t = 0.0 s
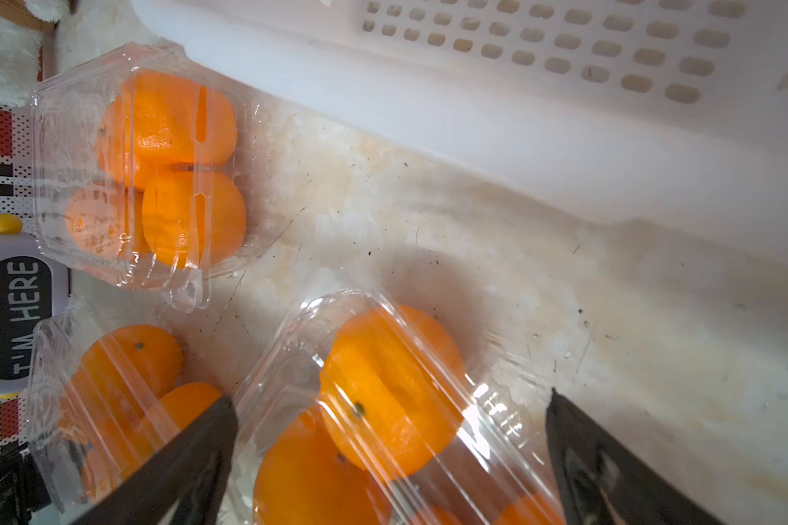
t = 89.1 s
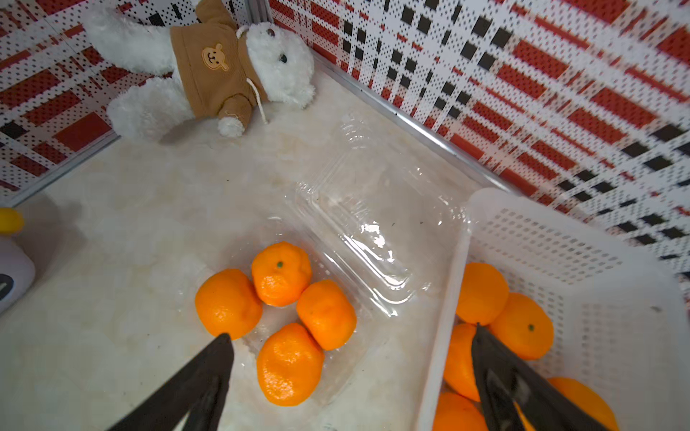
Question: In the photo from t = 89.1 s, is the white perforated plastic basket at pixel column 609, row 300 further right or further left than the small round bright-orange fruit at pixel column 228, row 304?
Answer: Right

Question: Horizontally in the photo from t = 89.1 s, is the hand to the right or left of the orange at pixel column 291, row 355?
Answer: Right

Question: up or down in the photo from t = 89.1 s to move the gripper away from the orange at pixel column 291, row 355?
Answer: Up

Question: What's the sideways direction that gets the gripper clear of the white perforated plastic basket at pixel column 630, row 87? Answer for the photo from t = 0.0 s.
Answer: Left

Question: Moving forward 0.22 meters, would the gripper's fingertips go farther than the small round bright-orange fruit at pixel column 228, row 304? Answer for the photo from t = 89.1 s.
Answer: Yep

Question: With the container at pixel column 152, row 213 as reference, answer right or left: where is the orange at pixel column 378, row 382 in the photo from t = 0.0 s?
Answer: Right

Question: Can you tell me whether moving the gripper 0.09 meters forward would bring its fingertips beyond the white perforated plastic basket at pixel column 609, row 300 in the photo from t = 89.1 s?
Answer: Nope

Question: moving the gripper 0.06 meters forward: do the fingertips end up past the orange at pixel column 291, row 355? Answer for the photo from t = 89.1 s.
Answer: Nope

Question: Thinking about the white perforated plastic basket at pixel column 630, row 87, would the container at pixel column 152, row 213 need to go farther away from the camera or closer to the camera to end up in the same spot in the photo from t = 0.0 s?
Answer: Closer

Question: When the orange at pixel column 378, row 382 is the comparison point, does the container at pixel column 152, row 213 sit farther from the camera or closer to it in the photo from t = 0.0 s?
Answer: Farther

